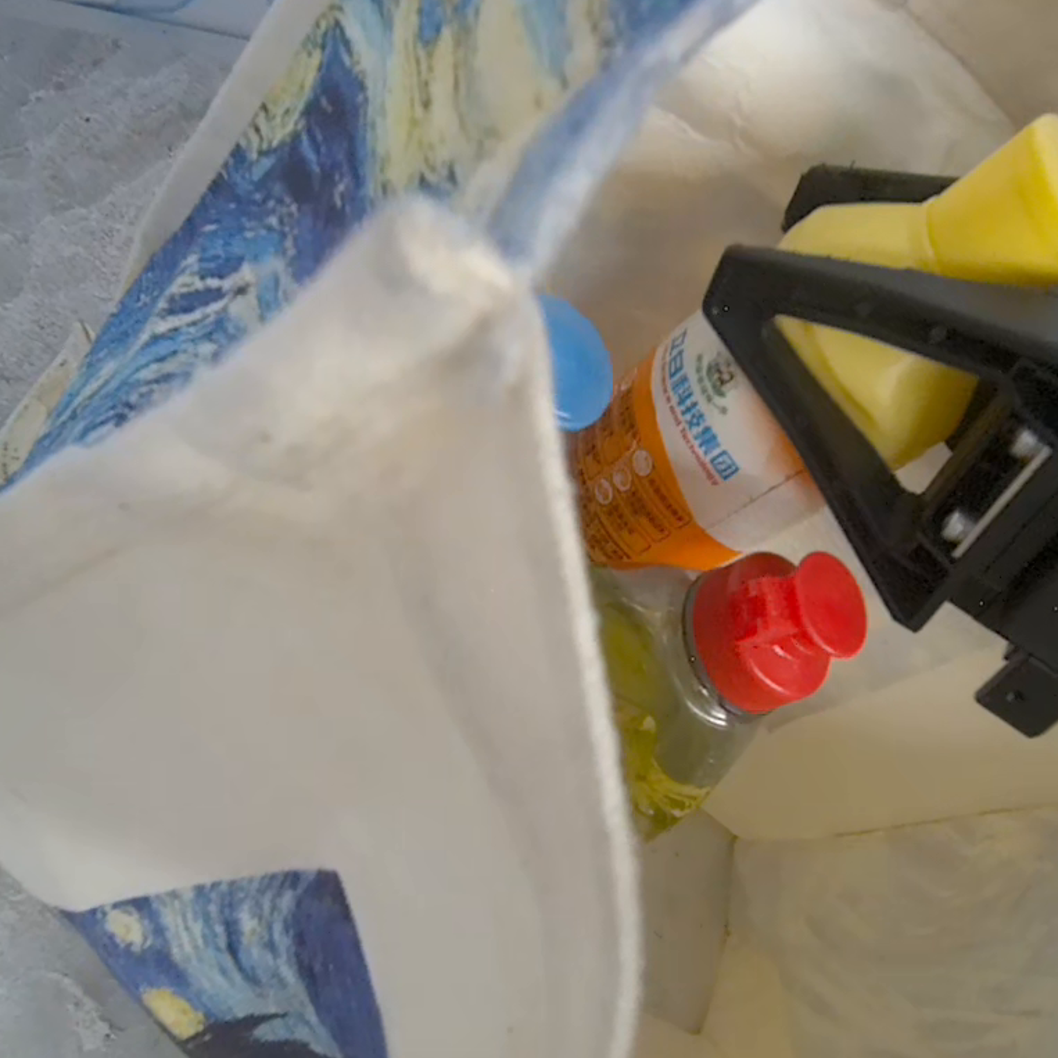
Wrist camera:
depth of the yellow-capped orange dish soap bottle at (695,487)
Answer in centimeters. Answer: 21.8cm.
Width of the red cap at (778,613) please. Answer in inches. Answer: 1.4in.
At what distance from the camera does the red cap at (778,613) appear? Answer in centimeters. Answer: 18.5cm.
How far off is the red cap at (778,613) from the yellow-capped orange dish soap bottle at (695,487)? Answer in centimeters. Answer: 4.6cm.
